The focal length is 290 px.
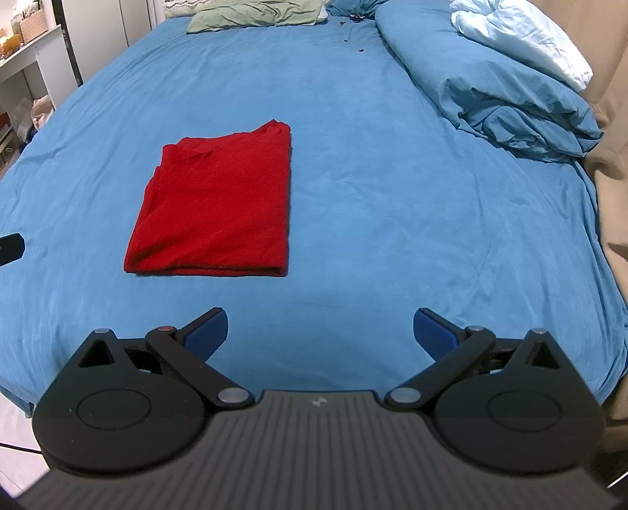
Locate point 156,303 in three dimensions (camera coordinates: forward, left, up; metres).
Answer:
(0.327, 0.208, -0.058)

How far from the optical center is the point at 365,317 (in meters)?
0.340

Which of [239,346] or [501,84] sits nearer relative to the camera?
[239,346]

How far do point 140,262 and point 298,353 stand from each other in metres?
0.240

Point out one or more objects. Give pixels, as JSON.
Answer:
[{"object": "blue-sheeted bed", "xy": [373, 177]}, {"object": "folded red knit garment", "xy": [214, 204]}]

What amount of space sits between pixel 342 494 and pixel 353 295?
1.055ft

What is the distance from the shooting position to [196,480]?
0.116 feet

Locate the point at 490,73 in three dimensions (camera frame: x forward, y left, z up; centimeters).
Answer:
(49.6, -39.5, 42.8)

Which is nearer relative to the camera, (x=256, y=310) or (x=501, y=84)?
(x=256, y=310)

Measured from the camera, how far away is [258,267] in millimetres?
356

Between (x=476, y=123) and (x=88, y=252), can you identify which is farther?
(x=476, y=123)

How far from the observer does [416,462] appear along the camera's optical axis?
41 millimetres

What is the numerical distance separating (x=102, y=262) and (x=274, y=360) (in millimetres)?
305

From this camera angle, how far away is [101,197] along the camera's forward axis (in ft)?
1.432

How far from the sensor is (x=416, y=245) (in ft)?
1.334

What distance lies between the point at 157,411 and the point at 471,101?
2.369 ft

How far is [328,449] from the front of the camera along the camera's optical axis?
45 millimetres

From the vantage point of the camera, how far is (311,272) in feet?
1.211
